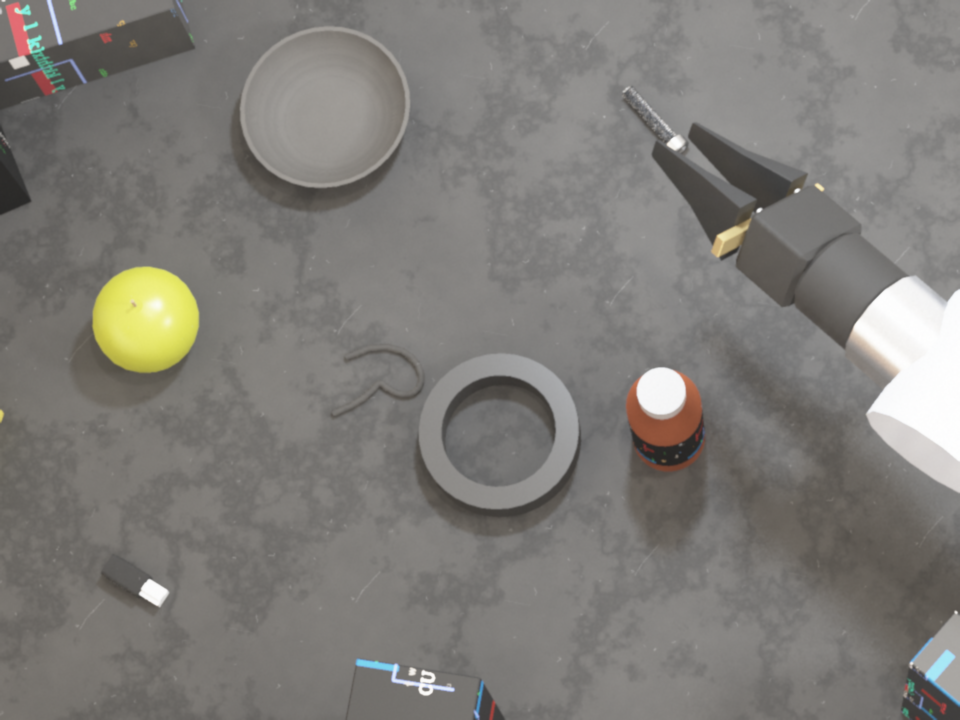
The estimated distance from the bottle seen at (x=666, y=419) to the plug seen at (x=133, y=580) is 0.4m.
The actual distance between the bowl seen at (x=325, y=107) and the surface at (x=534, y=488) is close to 0.3m.
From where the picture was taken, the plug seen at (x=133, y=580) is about 2.0m away.
